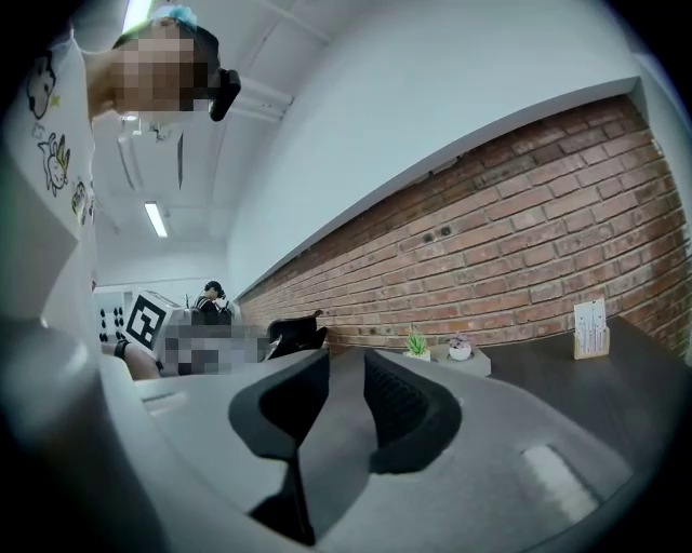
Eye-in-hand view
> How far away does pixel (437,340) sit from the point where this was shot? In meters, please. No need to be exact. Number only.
0.57
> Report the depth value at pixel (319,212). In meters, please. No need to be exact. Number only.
0.81
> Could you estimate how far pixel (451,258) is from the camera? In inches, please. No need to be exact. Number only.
21
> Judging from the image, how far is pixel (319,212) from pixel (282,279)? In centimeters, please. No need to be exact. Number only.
93
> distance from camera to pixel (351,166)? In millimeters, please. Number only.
634
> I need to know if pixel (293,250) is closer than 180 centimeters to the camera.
yes
